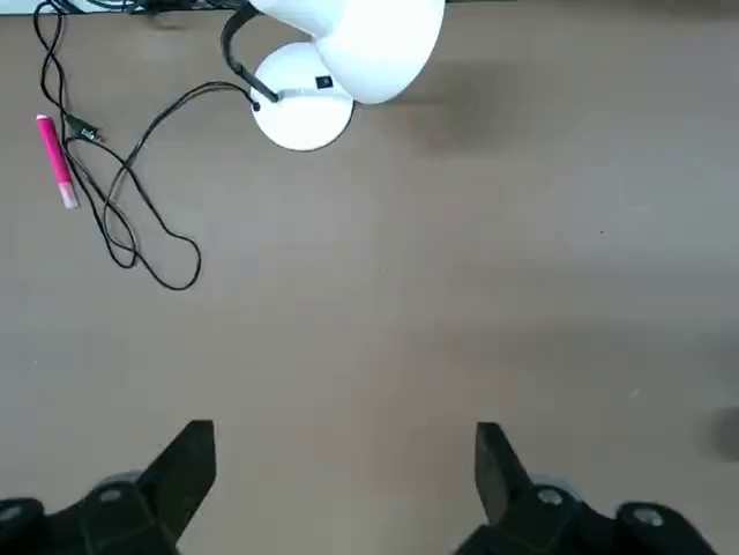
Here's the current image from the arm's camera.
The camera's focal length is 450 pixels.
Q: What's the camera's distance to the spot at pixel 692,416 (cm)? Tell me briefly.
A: About 60.6 cm from the camera.
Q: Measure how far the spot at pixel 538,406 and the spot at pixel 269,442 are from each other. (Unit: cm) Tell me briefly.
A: Somewhere around 38.8 cm.
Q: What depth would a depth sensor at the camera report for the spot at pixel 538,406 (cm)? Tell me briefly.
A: 62.0 cm or so.
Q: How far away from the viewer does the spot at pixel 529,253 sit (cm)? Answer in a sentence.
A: That's 60.1 cm.
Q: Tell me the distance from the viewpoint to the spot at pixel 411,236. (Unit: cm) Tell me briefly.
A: Close to 61.1 cm.
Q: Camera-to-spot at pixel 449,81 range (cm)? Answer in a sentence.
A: It's about 58.8 cm away.
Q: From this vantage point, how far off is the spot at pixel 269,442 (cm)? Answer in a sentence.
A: It's about 65.5 cm away.
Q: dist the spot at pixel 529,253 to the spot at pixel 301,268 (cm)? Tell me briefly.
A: About 31.1 cm.
